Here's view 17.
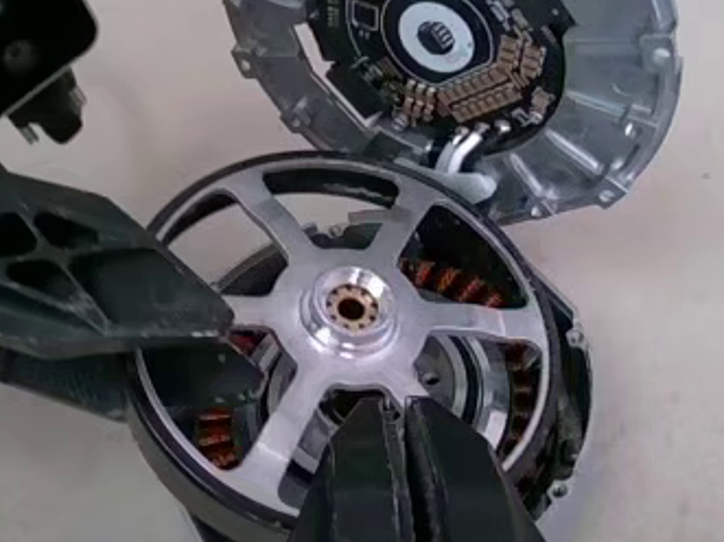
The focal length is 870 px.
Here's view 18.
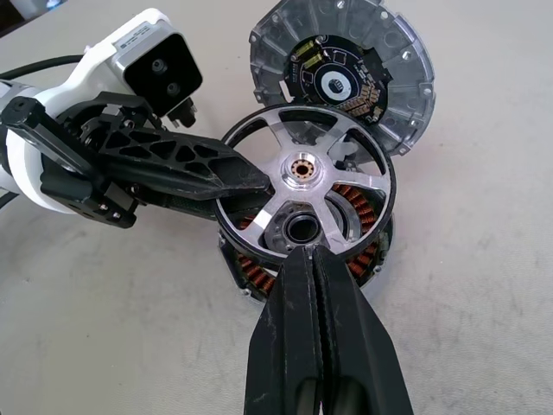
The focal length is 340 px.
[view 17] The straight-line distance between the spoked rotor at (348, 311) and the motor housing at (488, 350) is 37 mm.
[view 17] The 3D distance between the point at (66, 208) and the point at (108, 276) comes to 14 mm.
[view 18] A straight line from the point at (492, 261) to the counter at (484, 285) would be 14 mm long.
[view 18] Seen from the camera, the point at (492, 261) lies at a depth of 166 mm.
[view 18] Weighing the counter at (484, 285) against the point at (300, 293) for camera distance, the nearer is the point at (300, 293).
